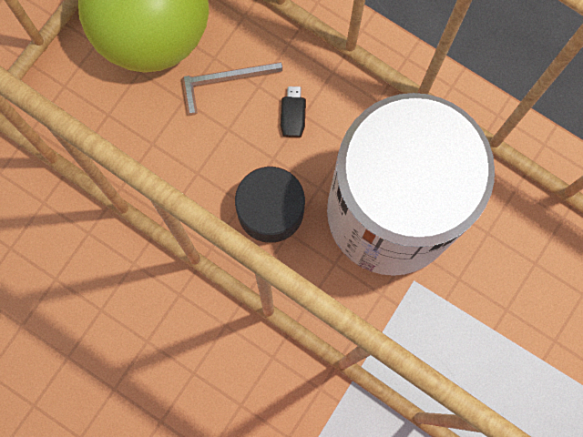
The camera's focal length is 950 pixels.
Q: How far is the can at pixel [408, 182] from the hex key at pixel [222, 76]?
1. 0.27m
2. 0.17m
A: 2
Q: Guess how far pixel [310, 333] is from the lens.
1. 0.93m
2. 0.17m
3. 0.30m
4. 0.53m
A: 4
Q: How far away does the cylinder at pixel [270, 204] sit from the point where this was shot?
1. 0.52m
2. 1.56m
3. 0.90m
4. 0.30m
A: 1
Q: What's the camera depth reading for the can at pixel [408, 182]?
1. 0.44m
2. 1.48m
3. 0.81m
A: 1
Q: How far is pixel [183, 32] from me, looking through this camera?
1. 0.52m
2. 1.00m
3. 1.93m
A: 1
